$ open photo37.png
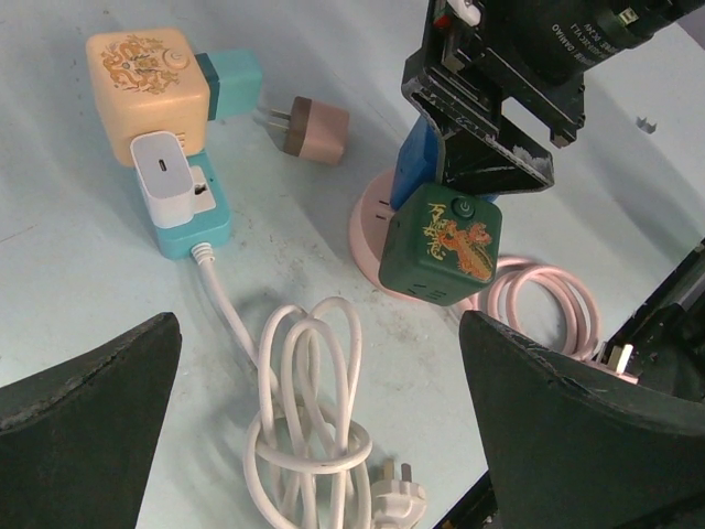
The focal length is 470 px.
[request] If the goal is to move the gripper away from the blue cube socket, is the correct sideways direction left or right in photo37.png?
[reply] Right
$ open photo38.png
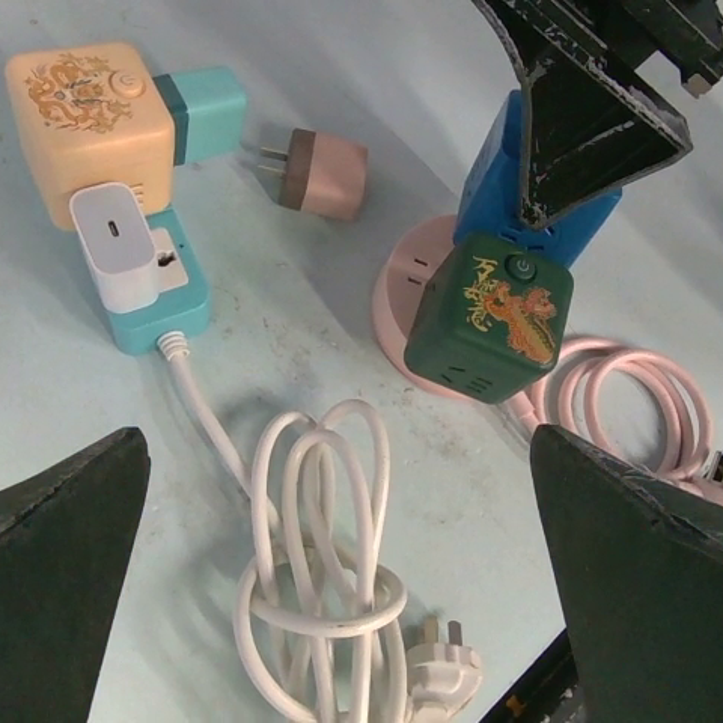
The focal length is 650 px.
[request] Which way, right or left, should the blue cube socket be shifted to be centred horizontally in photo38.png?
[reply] Left
